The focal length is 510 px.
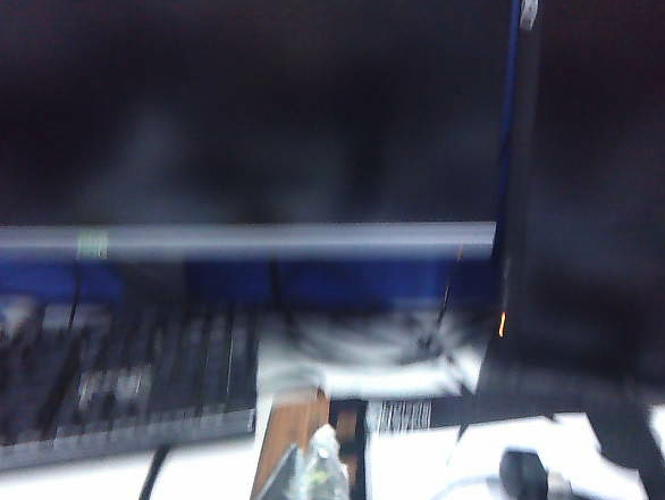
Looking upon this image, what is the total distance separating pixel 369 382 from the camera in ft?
1.508

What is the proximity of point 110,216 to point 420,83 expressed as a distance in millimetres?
255

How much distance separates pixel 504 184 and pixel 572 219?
0.182 feet

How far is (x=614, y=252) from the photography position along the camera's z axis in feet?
1.235

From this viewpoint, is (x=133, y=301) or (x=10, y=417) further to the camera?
(x=133, y=301)

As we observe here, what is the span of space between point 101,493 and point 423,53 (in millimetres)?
374

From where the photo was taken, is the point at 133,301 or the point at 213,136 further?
the point at 133,301

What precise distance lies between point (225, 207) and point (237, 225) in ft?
0.055

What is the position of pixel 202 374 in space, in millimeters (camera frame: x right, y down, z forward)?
(-101, 97, 408)

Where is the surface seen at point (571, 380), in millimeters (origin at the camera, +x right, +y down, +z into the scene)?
(199, 108, 426)

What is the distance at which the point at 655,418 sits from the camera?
1.248 ft

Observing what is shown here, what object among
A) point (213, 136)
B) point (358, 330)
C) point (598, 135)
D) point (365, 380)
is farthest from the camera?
point (358, 330)

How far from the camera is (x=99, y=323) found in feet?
1.576

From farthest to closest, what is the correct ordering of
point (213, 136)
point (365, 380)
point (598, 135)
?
point (365, 380) > point (213, 136) > point (598, 135)

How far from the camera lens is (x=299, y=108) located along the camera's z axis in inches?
14.73

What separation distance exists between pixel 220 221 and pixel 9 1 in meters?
0.202

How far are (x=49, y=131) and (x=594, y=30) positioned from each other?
38.3 centimetres

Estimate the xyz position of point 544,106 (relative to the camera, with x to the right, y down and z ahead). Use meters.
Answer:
(0.146, -0.099, 0.353)

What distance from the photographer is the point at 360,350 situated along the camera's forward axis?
0.503 meters

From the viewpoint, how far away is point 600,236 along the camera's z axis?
375 millimetres

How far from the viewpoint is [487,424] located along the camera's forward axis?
1.286ft

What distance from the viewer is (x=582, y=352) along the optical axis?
16.37 inches
